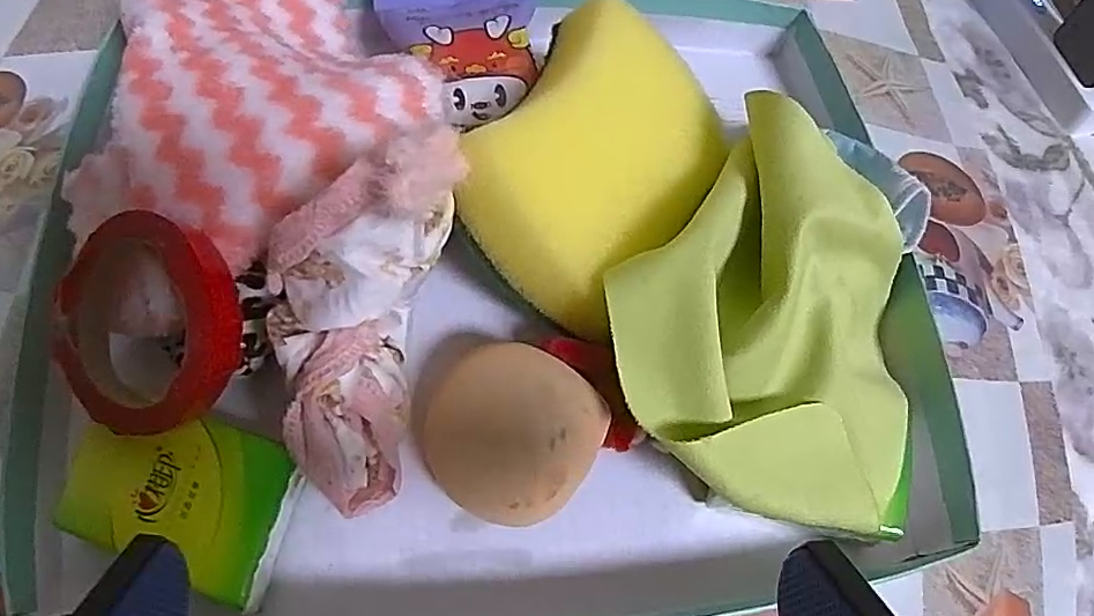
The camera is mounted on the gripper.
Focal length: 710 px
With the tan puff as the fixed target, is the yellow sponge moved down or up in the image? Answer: down
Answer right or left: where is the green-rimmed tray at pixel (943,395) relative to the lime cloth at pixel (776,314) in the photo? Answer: right
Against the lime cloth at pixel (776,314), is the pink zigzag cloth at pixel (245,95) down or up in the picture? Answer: up
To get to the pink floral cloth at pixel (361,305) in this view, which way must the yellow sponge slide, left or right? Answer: left
